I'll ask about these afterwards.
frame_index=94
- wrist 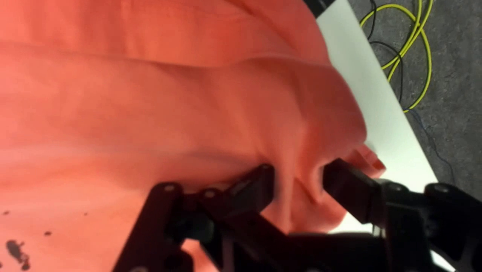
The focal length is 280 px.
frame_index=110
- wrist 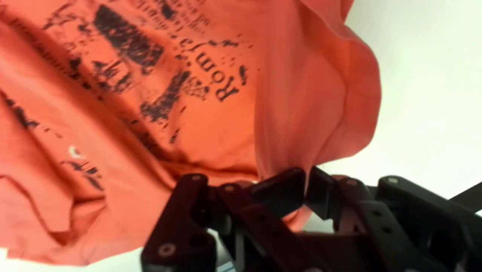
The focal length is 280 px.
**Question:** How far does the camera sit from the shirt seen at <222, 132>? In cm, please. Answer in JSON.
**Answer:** {"answer_cm": 26.5}

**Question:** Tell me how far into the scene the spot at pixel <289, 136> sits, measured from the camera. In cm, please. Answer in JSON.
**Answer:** {"answer_cm": 16.5}

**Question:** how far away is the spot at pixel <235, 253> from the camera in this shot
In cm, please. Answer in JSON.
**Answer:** {"answer_cm": 11.1}

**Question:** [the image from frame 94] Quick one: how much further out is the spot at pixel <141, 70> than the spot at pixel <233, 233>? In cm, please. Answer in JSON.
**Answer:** {"answer_cm": 2.1}

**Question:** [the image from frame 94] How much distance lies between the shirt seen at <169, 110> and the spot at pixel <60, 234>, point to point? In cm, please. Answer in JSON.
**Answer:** {"answer_cm": 8.1}

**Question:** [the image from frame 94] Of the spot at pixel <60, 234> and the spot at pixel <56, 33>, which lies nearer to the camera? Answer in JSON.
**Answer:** {"answer": "spot at pixel <56, 33>"}

